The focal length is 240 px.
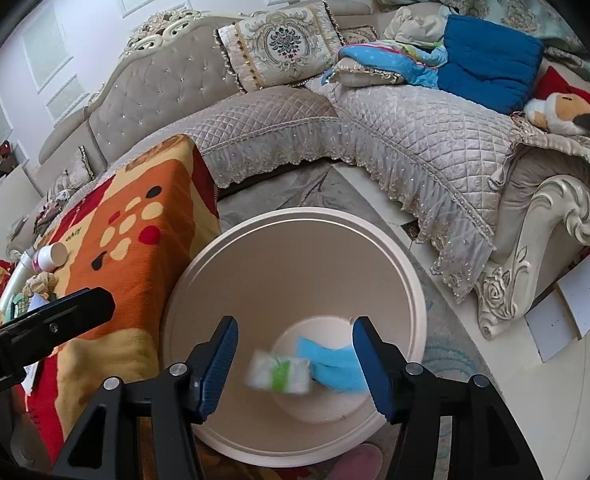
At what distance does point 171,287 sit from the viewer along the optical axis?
237 mm

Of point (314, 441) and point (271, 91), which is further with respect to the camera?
point (271, 91)

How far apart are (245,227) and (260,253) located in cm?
4.2

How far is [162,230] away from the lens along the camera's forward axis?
0.238 m

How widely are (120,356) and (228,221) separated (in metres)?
0.914

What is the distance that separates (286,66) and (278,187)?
0.750 meters

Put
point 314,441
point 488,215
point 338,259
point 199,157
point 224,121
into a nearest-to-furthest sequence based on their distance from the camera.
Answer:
1. point 314,441
2. point 338,259
3. point 488,215
4. point 199,157
5. point 224,121

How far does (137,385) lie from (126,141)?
1.798 meters

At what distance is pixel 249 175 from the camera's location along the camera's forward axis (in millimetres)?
1076

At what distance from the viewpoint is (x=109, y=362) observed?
0.399 ft

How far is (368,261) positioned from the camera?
0.835ft

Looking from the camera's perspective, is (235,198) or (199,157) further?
(235,198)

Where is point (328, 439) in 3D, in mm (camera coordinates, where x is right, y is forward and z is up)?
(27, 136, -151)

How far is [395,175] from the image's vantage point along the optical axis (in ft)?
2.228

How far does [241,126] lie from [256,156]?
0.159 m

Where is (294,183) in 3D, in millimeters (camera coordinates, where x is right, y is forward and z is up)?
(-1, 1096, 261)

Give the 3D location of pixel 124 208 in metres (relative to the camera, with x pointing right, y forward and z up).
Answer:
(-0.252, 0.291, 0.052)

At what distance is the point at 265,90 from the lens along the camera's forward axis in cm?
110.5

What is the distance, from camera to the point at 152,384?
0.204 ft

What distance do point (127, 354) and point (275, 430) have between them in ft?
0.541

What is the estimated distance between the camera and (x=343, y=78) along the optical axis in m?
0.791

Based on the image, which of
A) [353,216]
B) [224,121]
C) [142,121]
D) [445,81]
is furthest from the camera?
[142,121]
